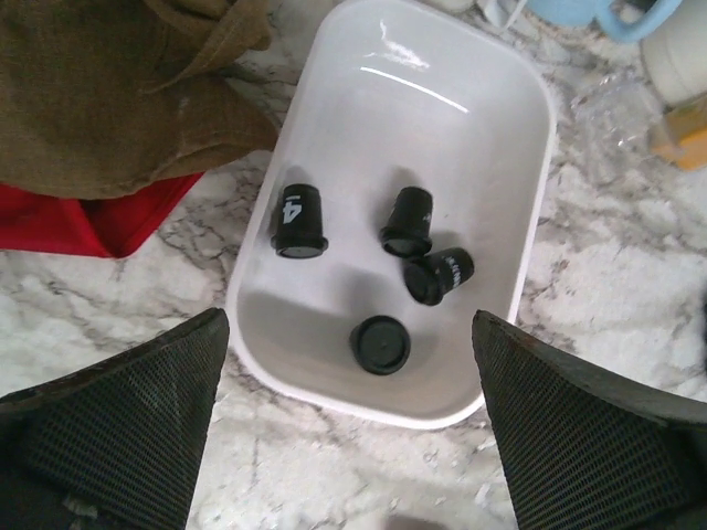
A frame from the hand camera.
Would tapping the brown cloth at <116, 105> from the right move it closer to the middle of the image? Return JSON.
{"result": "no"}
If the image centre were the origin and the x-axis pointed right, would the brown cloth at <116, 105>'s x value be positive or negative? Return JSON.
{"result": "negative"}
